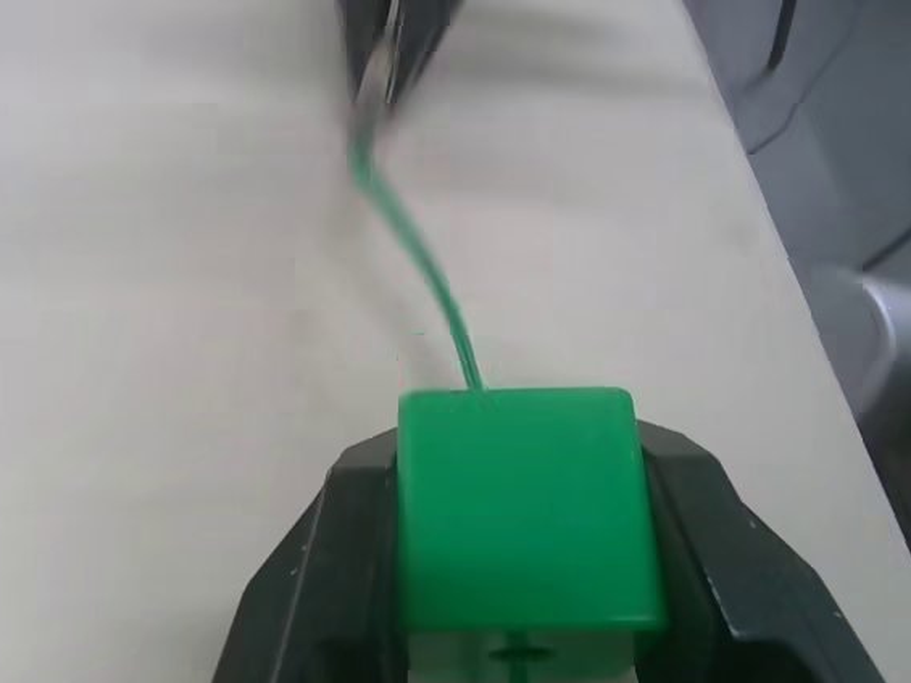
Jaw opening for the green block at pixel (526, 530) in metres? Tell me briefly. Answer: To grasp the green block at pixel (526, 530), the gripper must open about 0.03 metres.
